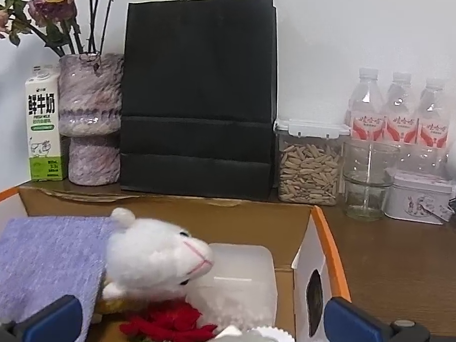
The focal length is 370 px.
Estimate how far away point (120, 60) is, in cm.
62.2
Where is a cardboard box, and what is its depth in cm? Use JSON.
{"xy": [329, 245], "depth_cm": 25.3}
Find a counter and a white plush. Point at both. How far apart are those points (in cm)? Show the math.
Counter: pixel (429, 275), depth ≈ 35.1 cm
White plush: pixel (154, 255), depth ≈ 20.1 cm
Offset across the image ≈ 27.8 cm
Depth offset = 35.1 − 20.1 = 15.0 cm
Total distance = √(offset across the image² + depth offset²) = √(27.8² + 15.0²) = 31.6 cm
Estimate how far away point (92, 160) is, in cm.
65.6
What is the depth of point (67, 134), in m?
0.632
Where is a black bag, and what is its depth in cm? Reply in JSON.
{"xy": [199, 100], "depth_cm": 57.2}
